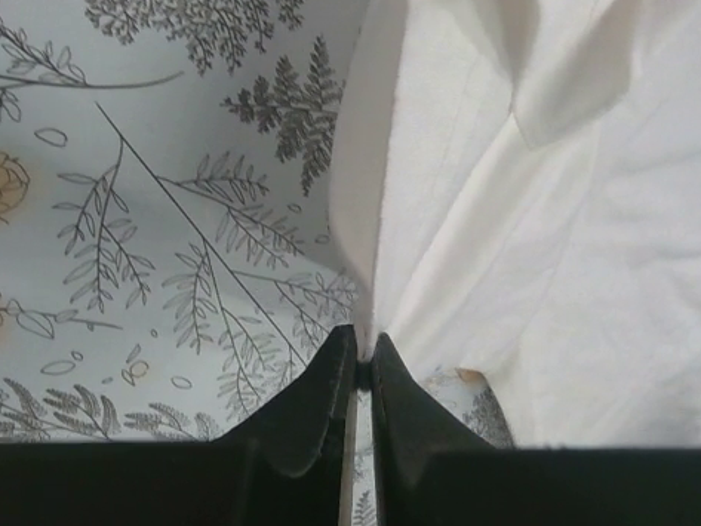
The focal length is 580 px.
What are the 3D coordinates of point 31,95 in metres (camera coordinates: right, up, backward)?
(-0.074, 0.039, -0.137)

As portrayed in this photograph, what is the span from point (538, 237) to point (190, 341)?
14.8 cm

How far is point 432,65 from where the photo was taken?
166 mm

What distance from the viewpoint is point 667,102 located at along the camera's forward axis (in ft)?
0.822

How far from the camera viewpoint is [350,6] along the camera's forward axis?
16.2cm

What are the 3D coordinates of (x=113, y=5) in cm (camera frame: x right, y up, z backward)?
(-5.5, 6.0, -13.5)

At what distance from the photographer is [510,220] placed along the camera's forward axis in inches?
8.84

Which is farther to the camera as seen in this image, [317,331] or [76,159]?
[317,331]

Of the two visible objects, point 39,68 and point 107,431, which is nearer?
point 39,68

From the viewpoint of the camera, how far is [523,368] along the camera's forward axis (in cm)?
29.7

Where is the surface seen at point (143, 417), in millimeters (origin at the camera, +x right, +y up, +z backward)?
(-70, -52, -197)

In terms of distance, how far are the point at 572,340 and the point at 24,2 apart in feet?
0.925

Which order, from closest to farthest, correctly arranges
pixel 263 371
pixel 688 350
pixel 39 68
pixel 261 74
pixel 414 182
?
pixel 39 68 < pixel 261 74 < pixel 414 182 < pixel 263 371 < pixel 688 350

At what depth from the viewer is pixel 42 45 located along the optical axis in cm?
13.3

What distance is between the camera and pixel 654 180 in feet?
0.899

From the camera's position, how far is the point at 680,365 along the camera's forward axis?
0.401 m

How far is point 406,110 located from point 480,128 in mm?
30

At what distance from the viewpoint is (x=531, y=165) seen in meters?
0.215

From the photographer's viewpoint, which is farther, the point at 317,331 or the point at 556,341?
the point at 556,341

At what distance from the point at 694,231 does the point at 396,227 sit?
0.718ft

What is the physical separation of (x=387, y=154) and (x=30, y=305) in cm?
10.9

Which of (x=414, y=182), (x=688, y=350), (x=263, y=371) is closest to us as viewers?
(x=414, y=182)

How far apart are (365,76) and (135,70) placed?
62mm
